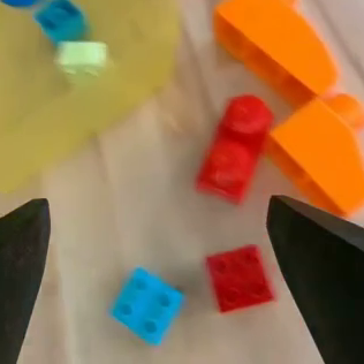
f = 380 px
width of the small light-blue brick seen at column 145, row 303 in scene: 1.3 in
